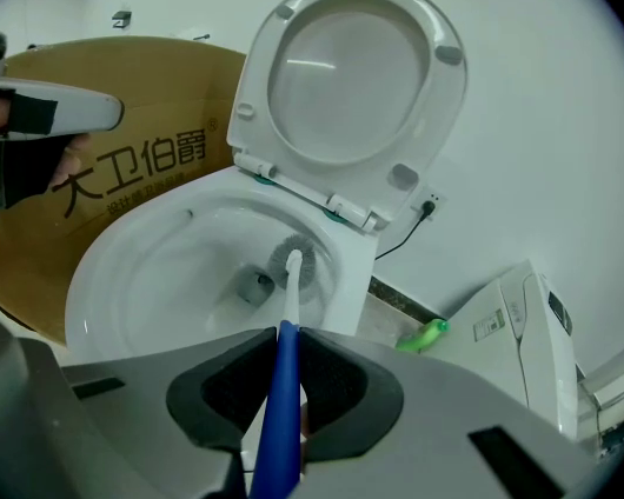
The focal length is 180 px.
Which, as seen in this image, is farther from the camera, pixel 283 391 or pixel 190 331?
pixel 190 331

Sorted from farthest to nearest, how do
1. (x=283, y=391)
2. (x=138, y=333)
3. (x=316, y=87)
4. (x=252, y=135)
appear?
(x=252, y=135) > (x=316, y=87) > (x=138, y=333) > (x=283, y=391)

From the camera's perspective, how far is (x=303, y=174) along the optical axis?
300mm

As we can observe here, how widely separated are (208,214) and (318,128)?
0.828 ft

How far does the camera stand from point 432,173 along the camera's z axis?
16.59 inches

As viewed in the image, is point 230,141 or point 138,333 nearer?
point 138,333

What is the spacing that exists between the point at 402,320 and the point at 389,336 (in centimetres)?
11.2

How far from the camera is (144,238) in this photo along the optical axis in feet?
0.634

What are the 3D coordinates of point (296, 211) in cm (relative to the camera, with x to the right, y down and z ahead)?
(-2.8, -6.9, 31.6)

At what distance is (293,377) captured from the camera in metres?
0.088

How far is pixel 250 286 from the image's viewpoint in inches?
16.52

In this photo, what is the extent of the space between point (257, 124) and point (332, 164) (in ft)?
0.509

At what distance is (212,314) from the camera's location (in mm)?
306

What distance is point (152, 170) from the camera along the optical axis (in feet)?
0.827

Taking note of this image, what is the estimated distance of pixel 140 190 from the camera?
24.7 centimetres

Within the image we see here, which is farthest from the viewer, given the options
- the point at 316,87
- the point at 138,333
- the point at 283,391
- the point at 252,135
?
the point at 252,135

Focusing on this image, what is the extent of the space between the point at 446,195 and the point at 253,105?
0.528 m

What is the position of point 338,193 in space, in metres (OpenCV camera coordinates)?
(0.046, -0.095, 0.294)

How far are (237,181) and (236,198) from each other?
36 millimetres

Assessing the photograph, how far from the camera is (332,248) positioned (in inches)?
11.12

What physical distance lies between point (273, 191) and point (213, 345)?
0.988ft

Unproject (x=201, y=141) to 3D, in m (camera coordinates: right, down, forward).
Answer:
(-0.251, -0.252, 0.327)

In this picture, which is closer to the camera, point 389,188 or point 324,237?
point 389,188
